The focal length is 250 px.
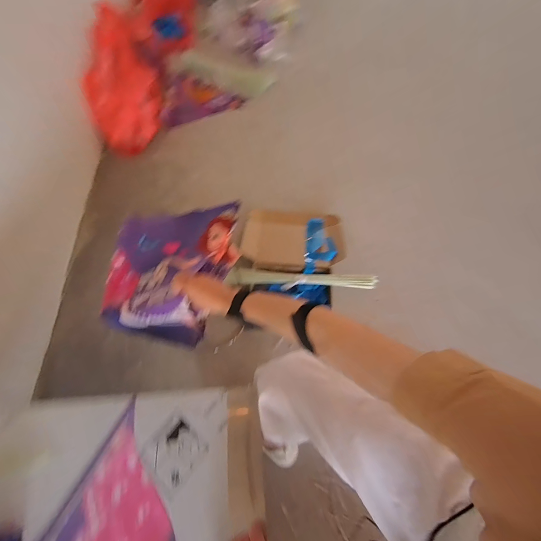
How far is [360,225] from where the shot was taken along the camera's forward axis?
1124mm

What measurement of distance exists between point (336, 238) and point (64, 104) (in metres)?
1.223

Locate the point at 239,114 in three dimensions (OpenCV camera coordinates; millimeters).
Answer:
(-146, -743, 1209)

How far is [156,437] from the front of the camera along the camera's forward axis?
47.3cm

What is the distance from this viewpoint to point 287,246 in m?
1.341

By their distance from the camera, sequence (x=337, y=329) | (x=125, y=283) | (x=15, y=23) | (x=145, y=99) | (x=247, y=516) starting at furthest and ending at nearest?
(x=145, y=99) > (x=15, y=23) > (x=125, y=283) > (x=247, y=516) > (x=337, y=329)

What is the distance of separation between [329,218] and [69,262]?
1.108 meters

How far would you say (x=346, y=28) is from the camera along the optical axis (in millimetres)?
2084

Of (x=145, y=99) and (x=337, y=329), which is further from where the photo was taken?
(x=145, y=99)

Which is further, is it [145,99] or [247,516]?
[145,99]

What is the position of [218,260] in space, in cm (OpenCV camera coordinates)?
(-13.6, -2.6, 65.7)

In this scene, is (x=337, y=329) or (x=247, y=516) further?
(x=247, y=516)

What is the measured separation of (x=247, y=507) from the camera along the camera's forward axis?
0.437 meters

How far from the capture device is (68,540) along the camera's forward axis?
0.413m

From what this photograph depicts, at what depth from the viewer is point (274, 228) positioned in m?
1.343

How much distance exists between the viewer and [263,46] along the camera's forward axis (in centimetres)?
188.9

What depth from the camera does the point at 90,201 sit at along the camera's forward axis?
1.056 meters

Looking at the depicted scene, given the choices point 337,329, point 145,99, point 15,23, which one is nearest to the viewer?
point 337,329

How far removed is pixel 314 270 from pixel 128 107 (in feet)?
4.099

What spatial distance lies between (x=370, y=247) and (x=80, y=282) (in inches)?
46.21

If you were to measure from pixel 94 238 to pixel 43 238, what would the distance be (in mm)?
155

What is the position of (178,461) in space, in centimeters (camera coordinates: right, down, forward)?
(-16.6, 34.5, 45.8)

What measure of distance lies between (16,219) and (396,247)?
1325 mm
